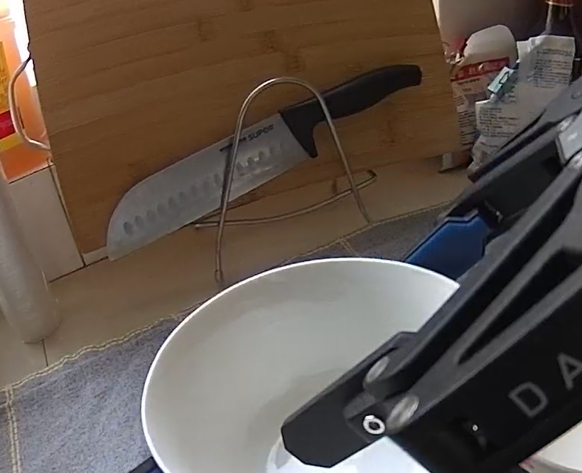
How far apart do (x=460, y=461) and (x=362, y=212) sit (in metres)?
0.400

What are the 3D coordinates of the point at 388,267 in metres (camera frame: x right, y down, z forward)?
(0.033, 0.010, 0.180)

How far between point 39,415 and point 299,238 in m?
0.261

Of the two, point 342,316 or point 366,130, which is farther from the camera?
point 366,130

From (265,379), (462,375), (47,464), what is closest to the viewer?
(462,375)

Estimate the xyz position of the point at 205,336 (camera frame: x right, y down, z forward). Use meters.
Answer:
(-0.029, 0.033, 0.175)

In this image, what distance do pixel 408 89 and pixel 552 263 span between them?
411 mm

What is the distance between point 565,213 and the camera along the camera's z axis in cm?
9.3

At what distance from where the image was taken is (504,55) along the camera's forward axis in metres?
0.543

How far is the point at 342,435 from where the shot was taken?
0.392ft

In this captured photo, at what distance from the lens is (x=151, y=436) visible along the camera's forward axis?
0.126 metres

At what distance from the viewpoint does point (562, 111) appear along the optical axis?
0.461 ft

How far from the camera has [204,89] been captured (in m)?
0.406

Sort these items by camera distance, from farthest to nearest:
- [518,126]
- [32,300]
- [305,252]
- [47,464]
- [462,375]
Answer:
[518,126]
[305,252]
[32,300]
[47,464]
[462,375]

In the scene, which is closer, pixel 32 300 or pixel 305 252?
pixel 32 300

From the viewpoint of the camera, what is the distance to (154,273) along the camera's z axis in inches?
17.83

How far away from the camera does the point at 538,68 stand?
0.498 m

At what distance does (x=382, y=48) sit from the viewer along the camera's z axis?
44.8cm

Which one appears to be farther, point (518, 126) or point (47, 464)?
point (518, 126)

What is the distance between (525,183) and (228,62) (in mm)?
313

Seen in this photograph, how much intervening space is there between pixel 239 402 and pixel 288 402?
1.9 cm

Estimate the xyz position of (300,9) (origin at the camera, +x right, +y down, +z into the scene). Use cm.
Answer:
(0.5, -19.4, 42.3)

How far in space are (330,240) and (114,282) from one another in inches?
7.64
